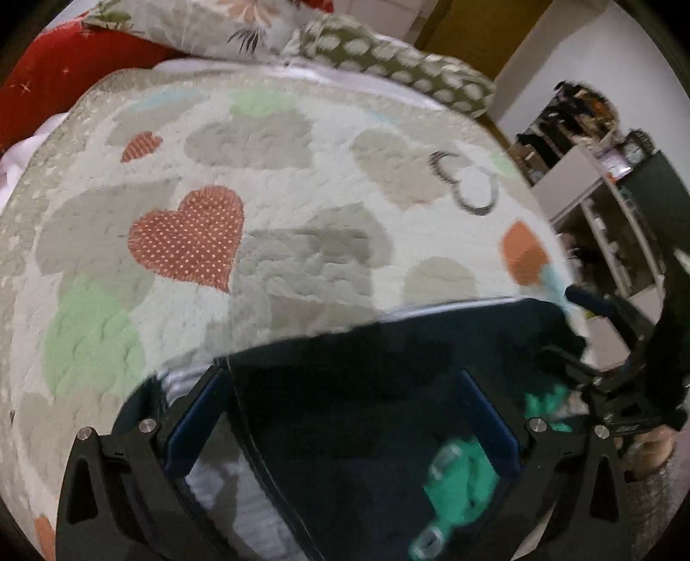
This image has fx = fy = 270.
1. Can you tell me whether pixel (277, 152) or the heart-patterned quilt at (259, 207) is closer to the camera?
The heart-patterned quilt at (259, 207).
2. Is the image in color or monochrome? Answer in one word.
Color
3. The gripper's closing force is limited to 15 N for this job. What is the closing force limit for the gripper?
15 N
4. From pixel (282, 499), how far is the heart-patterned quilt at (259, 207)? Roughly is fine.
192 mm.
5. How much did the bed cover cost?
Can't tell from the photo.
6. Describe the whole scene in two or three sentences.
A wrist or hand-held camera looks over a bed with a pale patterned cover, with pillows at the far end. A dark garment with a green design lies on the bed near the black gripper fingers. Shelves holding assorted items stand along the right side, and part of another black gripper and a hand show at the right edge.
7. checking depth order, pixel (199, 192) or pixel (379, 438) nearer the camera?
Pixel (379, 438).
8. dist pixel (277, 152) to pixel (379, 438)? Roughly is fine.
239 mm.
